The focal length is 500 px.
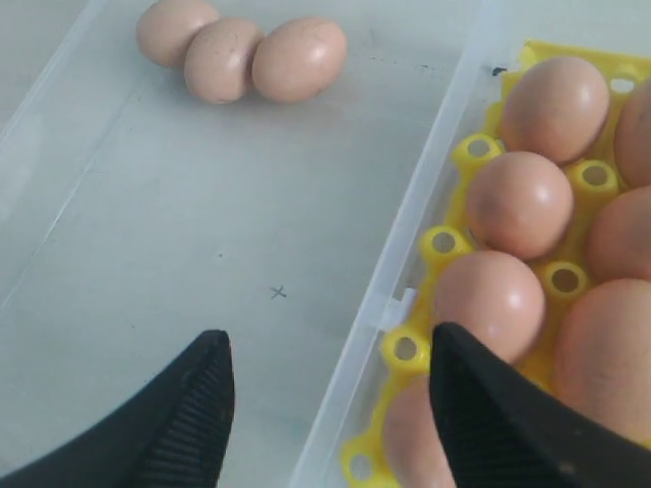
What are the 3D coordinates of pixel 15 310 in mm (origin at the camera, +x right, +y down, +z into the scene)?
(-191, 54, 314)

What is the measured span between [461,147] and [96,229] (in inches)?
9.23

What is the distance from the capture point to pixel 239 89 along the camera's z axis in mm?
293

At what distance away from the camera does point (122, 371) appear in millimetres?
284

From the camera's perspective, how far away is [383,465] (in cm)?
18.4

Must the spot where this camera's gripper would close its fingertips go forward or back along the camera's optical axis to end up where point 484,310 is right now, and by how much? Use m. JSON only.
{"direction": "forward", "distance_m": 0.049}

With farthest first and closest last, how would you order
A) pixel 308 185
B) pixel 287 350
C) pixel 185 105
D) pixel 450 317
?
pixel 185 105
pixel 308 185
pixel 287 350
pixel 450 317

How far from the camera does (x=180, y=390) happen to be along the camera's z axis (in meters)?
0.088

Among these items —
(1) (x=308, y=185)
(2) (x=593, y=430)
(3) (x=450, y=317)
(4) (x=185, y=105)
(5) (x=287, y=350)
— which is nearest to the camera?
(2) (x=593, y=430)

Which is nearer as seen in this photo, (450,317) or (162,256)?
(450,317)

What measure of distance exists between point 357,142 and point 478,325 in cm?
15.6

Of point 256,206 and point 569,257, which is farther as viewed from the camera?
point 256,206

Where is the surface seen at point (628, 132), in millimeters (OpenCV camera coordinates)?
(115, -35, 191)

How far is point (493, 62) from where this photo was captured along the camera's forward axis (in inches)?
11.94

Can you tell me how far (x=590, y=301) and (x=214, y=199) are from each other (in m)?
0.215

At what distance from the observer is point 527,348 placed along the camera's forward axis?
0.570 feet

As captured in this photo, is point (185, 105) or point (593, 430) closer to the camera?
point (593, 430)

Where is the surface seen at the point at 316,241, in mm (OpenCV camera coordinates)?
(-4, 10, 279)

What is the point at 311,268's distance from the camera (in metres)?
0.274

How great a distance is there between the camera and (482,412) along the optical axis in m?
0.086

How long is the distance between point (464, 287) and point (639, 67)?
130 millimetres

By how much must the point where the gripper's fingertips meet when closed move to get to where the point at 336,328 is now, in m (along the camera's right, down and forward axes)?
(0.005, 0.020, 0.138)

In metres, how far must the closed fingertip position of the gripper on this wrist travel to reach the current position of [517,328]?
0.080

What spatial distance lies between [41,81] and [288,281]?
265mm

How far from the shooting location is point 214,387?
4.01 inches

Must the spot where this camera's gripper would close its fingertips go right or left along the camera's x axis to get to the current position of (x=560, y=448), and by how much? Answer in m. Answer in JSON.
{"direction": "right", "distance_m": 0.030}

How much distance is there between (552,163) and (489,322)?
0.067 meters
